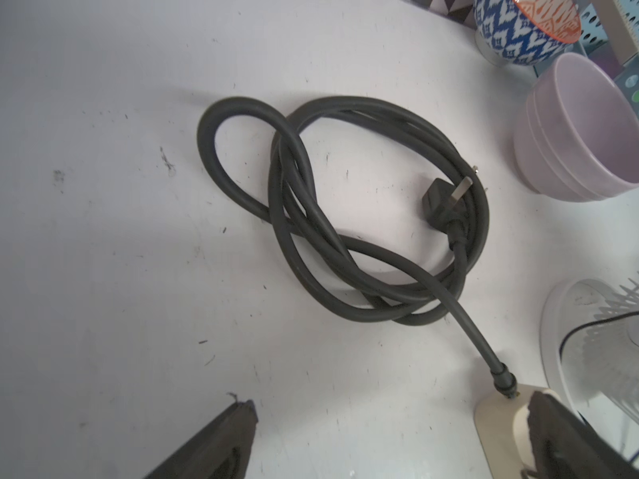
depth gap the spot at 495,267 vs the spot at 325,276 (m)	0.035
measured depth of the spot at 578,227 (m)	0.247
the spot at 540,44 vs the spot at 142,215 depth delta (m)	0.084
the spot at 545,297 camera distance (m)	0.203
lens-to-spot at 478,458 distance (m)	0.147
